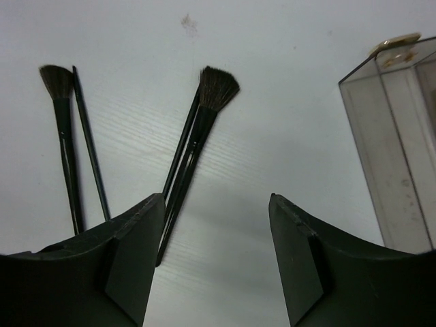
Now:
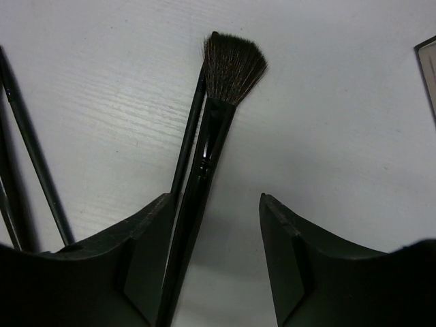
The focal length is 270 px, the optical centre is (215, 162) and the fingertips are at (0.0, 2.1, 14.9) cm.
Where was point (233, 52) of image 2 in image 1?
[217, 78]
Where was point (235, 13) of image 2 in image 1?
[221, 55]
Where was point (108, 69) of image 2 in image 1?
[139, 85]
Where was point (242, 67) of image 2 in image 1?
[222, 87]
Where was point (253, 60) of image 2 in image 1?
[229, 84]
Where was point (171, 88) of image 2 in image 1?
[178, 99]
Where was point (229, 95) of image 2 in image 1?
[213, 104]
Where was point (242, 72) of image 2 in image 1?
[222, 91]
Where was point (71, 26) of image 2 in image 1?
[119, 57]
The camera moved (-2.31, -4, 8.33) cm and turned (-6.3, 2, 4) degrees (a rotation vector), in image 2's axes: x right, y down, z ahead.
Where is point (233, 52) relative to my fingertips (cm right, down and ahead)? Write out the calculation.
Match in image 1: (217, 78)
Lens distortion: small
Without the rotation = (217, 78) rotated by (6.3, -2, -4) degrees = (200, 44)
Disparity in x = 200 − 233 = -33 px
Pixels from centre = 200 − 215 = -15 px
Depth = (focal length × move right − pixels from centre × move ahead) / disparity = (270 × (-2.31) − (-15) × 8.33) / (-33) = (-623.7 − (-124.95)) / (-33) = -498.75 / (-33) = 15.1 cm
Right of the camera = (x − centre x) × depth / focal length = (233 − 215) × 15.1 / 270 = 1.0 cm
Down from the camera = (y − centre y) × depth / focal length = (52 − 162) × 15.1 / 270 = -6.2 cm
From the fingertips = (right, down, depth) − fingertips = (1.0, -6.2, 15.1) − (0.0, 2.1, 14.9) = (1.0, -8.3, 0.2) cm
Between the fingers? no
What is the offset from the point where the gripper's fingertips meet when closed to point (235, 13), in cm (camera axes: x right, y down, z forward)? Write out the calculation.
Match in image 1: (221, 55)
Lens distortion: small
Without the rotation = (221, 55) rotated by (6.3, -2, -4) degrees = (203, 19)
Disparity in x = 203 − 235 = -32 px
Pixels from centre = 203 − 215 = -12 px
Depth = (focal length × move right − pixels from centre × move ahead) / disparity = (270 × (-2.31) − (-12) × 8.33) / (-32) = (-623.7 − (-99.96)) / (-32) = -523.74 / (-32) = 16.4 cm
Right of the camera ≈ 1.2 cm
Down from the camera ≈ -9.2 cm
From the fingertips = (right, down, depth) − fingertips = (1.2, -9.2, 16.4) − (0.0, 2.1, 14.9) = (1.2, -11.3, 1.5) cm
Between the fingers? no
